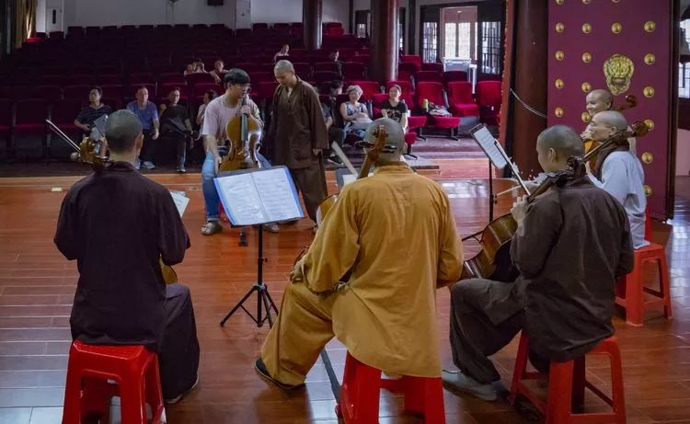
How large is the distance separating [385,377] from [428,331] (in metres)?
0.82

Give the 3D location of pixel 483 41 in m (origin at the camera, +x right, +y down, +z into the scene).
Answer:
(2.51, -3.09, 15.95)

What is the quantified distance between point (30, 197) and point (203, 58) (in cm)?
700

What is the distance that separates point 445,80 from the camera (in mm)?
13164

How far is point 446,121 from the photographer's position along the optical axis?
38.5 feet

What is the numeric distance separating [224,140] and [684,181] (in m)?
5.42

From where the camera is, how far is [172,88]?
10844mm

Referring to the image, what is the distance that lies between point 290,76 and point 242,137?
606 mm

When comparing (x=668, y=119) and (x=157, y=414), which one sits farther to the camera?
(x=668, y=119)

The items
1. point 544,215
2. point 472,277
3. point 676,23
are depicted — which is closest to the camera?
point 544,215

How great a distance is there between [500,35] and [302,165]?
958cm

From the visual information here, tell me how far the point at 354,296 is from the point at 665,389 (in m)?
1.59

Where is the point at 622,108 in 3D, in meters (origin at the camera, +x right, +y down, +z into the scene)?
(1.66, -0.62, 5.27)

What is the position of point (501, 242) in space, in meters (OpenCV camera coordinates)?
(0.66, 0.13, 3.71)

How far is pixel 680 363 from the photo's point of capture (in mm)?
4145

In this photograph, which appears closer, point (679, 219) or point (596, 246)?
point (596, 246)

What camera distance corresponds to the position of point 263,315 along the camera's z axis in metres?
4.74

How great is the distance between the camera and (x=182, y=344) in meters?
3.57

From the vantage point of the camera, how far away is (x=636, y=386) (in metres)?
3.86

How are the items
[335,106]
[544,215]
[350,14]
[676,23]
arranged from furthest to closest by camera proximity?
[350,14] > [335,106] > [676,23] > [544,215]

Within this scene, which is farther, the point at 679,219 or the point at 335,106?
the point at 335,106

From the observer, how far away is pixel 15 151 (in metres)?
10.3

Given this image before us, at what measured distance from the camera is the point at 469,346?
371 cm
